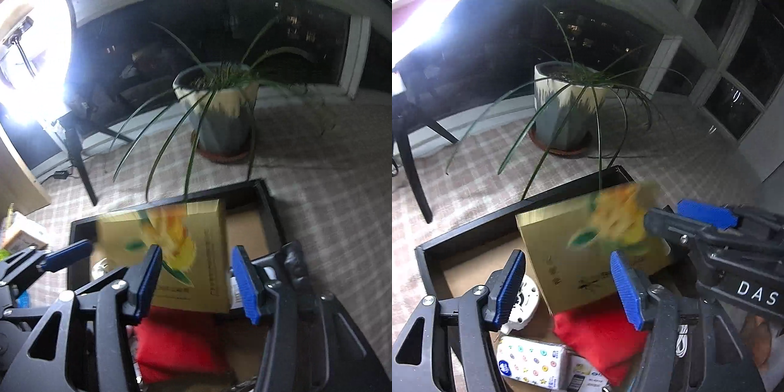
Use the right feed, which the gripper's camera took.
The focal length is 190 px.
The red pouch @ (x=598, y=334) appears at a camera distance of 0.15 metres.
The black tray @ (x=466, y=232) appears at a camera distance of 0.17 metres.
Point (x=637, y=158) appears at a camera distance of 0.40 metres.
Point (x=553, y=108) appears at a camera distance of 0.26 metres.
Point (x=562, y=316) appears at a camera distance of 0.16 metres.
Point (x=569, y=66) appears at a camera distance of 0.28 metres.
